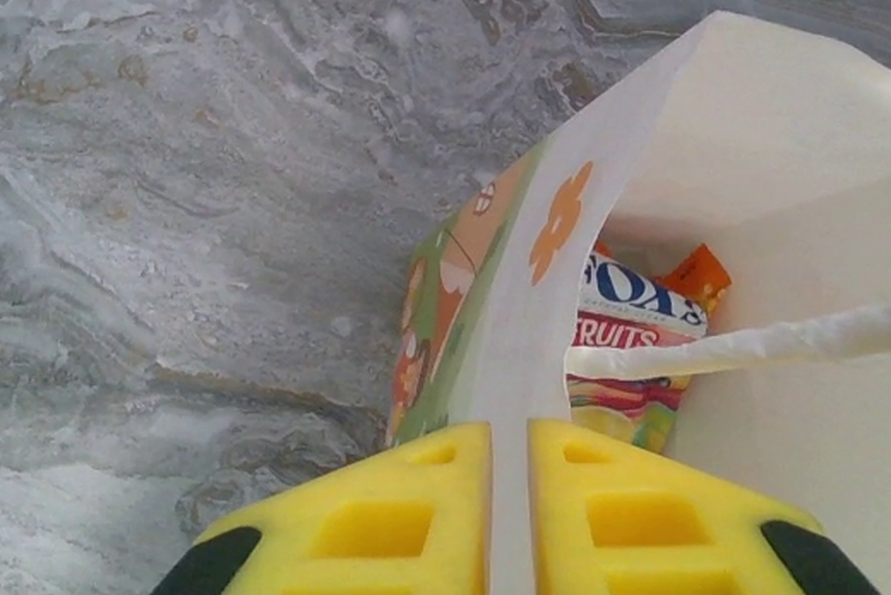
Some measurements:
<question>Does a rightward nudge carry the packet seen at (627, 312) toward the centre or away from the centre of the image?</question>
<answer>away from the centre</answer>
<question>Would you need to subtract from the paper bag seen at (862, 201)'s x-coordinate to reach the centre's x?</question>
<answer>yes</answer>
<question>The paper bag seen at (862, 201) lands on which side, left or right, if the image is flipped side-to-side?</question>
<answer>left</answer>
<question>Which image half, left or right, should the arm drop a lid in so it shares a side with the packet seen at (627, 312)?</question>
<answer>right</answer>
